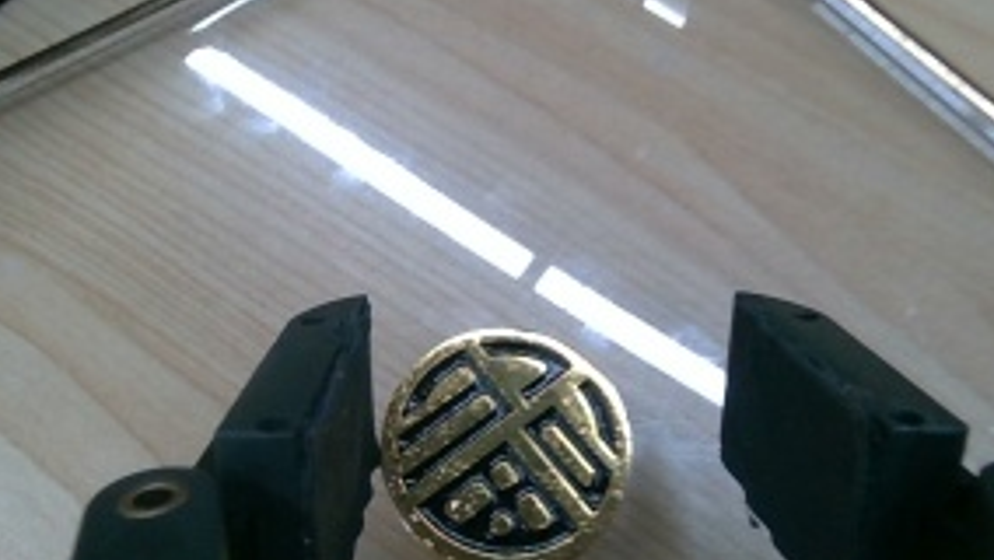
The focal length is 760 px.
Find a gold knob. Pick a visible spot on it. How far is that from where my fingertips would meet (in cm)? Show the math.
Where the fingertips would meet: pixel (545, 341), depth ≈ 11.2 cm
Gold knob: pixel (505, 449), depth ≈ 9.1 cm
Ahead = object depth - fingertip depth = 9.1 - 11.2 = -2.1 cm
Right of the fingertips ≈ -0.6 cm
Down from the fingertips ≈ 1.2 cm
Distance = √(ahead² + right² + down²) = √((-2.1)² + (-0.6)² + 1.2²) = 2.5 cm
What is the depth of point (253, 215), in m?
0.15
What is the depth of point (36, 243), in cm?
14.4
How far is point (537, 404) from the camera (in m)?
0.09
